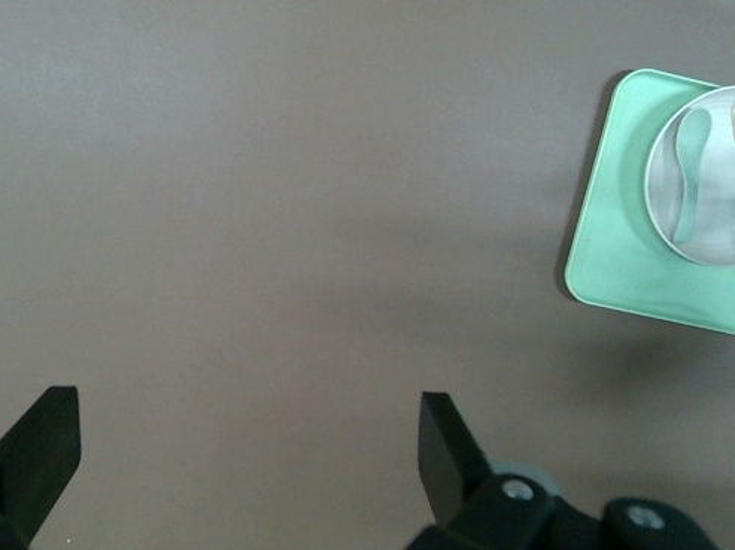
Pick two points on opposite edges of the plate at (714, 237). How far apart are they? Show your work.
Actual size ≈ 18.4 cm
Opposite edges: (701, 96), (701, 263)
Size in the image = 263 − 96 = 167 px
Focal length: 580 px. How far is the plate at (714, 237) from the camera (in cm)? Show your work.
Distance = focal length × actual size ÷ size in the image = 580 × 18.4 ÷ 167 = 63.9 cm
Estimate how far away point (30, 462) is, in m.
0.123
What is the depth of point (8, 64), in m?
0.602
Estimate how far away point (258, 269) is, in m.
0.635
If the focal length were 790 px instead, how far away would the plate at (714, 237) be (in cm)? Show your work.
Distance = focal length × actual size ÷ size in the image = 790 × 18.4 ÷ 167 = 87.0 cm
